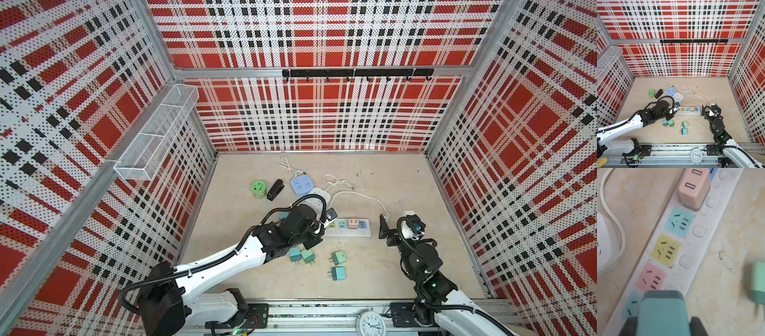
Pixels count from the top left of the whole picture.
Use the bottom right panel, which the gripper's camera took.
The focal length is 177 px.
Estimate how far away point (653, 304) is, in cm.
9.3
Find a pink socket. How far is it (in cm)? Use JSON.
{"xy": [650, 276], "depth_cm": 24.1}
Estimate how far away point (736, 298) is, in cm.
22.8
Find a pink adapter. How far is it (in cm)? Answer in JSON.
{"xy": [694, 186], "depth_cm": 20.9}
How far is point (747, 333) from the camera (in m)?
0.214
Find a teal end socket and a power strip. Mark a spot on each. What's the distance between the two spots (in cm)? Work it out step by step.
Teal end socket: at (633, 306), depth ≈ 23.6 cm
Power strip: at (682, 235), depth ≈ 24.3 cm
Gap in the image plane ≈ 11.0 cm
Depth gap = 24.3 − 23.6 = 0.7 cm
Straight-line distance = √(gap in the image plane² + depth gap²) = √(11.0² + 0.7²) = 11.0 cm
